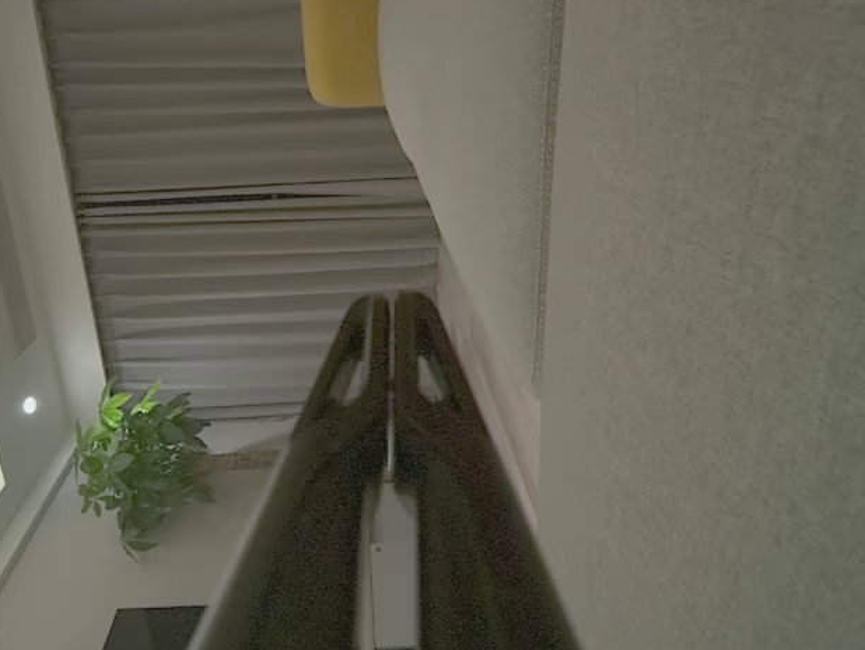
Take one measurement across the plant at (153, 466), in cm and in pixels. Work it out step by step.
Actual size ~ 62.6 cm
Edges: (76, 478), (202, 460)
Size in pixels = sqrt((202 - 76)**2 + (478 - 460)**2) = 127 px
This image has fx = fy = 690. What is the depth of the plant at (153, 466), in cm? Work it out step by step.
Distance from the camera = focal length * actual size / size in pixels = 690 * 62.6 / 127 = 340.1 cm
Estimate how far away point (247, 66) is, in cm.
365.7
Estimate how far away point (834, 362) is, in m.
0.160
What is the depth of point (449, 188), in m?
0.857
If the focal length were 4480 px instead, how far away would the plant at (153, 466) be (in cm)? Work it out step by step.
Distance from the camera = focal length * actual size / size in pixels = 4480 * 62.6 / 127 = 2208.3 cm
